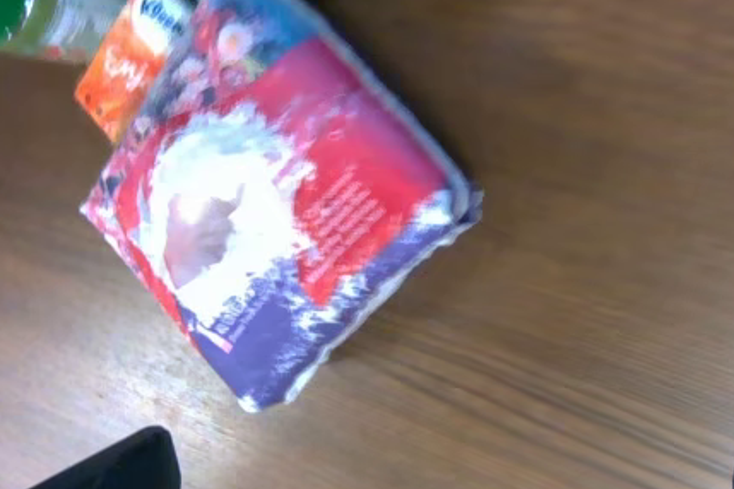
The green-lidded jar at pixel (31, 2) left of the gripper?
Yes

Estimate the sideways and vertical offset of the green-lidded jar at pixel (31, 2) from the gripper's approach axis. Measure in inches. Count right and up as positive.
(-6.6, 2.8)

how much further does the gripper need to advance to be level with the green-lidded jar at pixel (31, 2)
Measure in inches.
6.6

